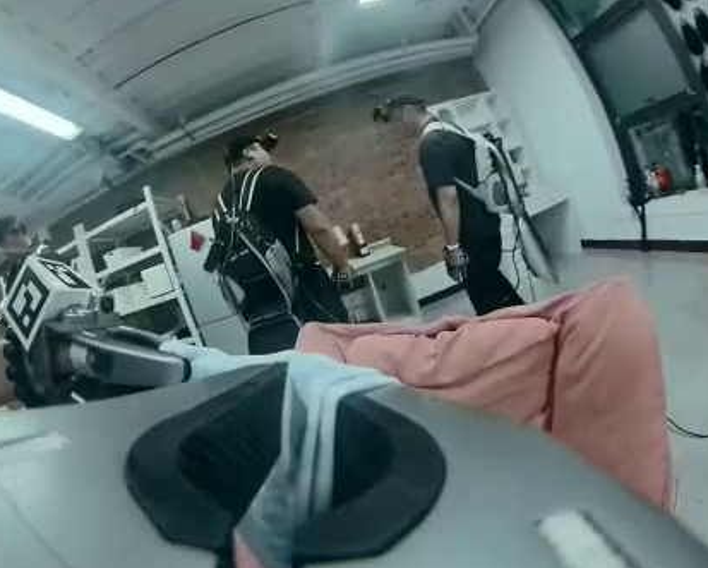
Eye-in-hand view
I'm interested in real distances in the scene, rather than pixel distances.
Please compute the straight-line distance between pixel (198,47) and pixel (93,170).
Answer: About 66.5 inches
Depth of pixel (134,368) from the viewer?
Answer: About 6.0 inches
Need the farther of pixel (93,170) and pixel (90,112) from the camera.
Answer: Pixel (93,170)
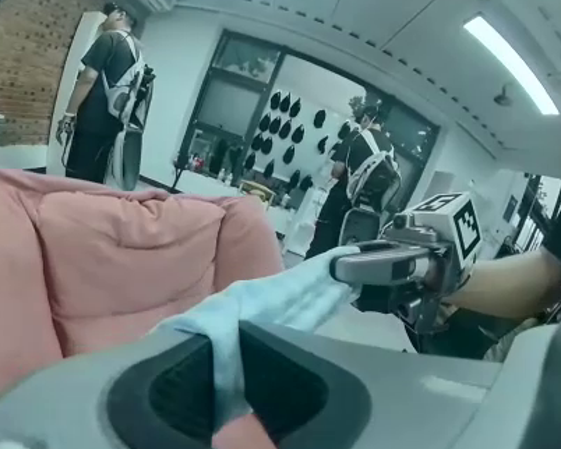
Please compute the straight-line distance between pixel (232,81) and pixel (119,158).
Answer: About 85.6 inches
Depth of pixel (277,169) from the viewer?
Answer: About 117.4 inches
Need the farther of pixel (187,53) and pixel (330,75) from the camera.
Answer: Pixel (330,75)
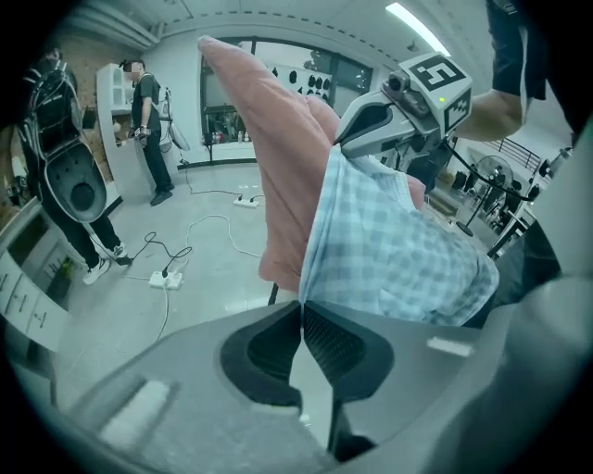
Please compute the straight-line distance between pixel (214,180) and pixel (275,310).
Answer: About 83.9 inches
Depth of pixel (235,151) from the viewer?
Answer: About 92.6 inches
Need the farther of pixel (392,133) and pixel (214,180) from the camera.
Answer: Pixel (214,180)
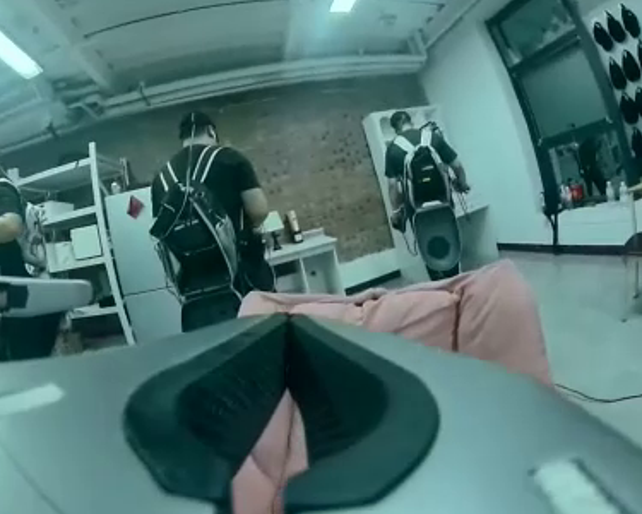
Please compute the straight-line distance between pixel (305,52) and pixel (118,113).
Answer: About 81.9 inches
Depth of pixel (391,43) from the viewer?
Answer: About 93.1 inches
